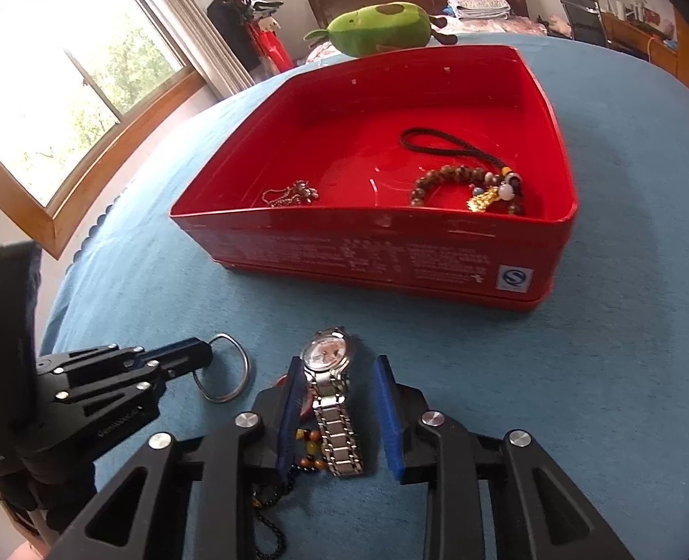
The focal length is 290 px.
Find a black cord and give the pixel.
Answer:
(438, 143)

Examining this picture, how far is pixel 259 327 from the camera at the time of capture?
0.189m

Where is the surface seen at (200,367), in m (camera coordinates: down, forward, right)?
(0.059, 0.175, -0.098)

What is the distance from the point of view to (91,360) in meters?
0.132

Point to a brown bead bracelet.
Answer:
(448, 179)

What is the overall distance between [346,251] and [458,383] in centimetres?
8.5

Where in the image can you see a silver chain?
(290, 195)

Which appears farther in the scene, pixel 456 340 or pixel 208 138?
pixel 208 138

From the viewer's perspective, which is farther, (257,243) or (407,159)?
(407,159)

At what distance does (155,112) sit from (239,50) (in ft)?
2.915

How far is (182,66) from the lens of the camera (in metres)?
1.412

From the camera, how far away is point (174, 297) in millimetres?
244

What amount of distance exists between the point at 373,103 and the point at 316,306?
0.794 ft

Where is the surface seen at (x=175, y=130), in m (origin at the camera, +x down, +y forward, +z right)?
(-0.496, 0.750, -0.545)

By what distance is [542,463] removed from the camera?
5.2 cm

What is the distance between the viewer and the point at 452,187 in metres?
0.192

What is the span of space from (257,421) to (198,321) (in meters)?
0.170

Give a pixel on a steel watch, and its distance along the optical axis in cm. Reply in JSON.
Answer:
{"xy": [330, 378], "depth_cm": 13.8}

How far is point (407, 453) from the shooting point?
67mm

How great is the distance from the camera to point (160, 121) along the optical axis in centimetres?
129.9

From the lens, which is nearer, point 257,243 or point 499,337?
point 499,337
